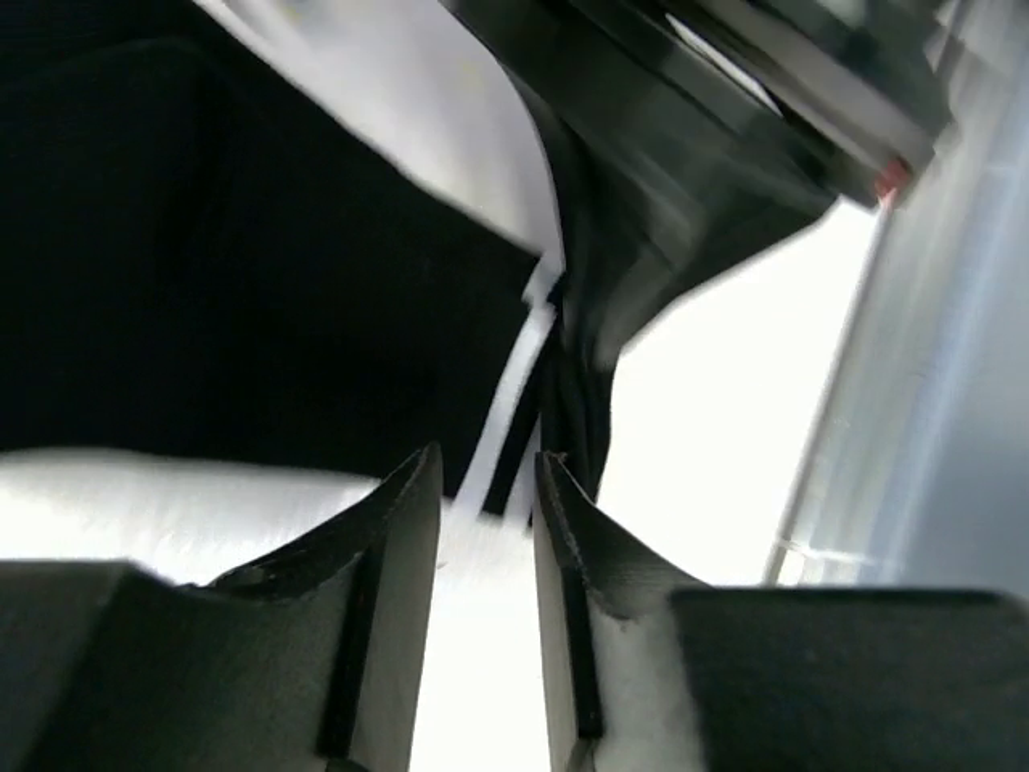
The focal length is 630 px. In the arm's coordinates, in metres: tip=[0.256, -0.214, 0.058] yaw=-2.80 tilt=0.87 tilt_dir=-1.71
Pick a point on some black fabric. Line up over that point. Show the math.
Black fabric: pixel (230, 288)
Where the gripper would land: (415, 426)
Gap right in the picture ≈ -0.051 m
Gap up in the picture ≈ 0.041 m
Picture right, in the arm's axes = (cos(yaw), sin(yaw)) = (cos(-2.80), sin(-2.80)) = (-0.942, -0.335)
Picture up, in the arm's axes = (-sin(yaw), cos(yaw)) = (0.335, -0.942)
Move = gap right × picture right + gap up × picture up = -0.051 × (-0.942, -0.335) + 0.041 × (0.335, -0.942) = (0.062, -0.022) m
Target = tip + move = (0.256, -0.214) + (0.062, -0.022) = (0.318, -0.236) m
Distance to move = √(0.062² + (-0.022)²) = 0.066 m
Lined up before moving (within 0.02 m)? 0.066 ≥ 0.02, so no
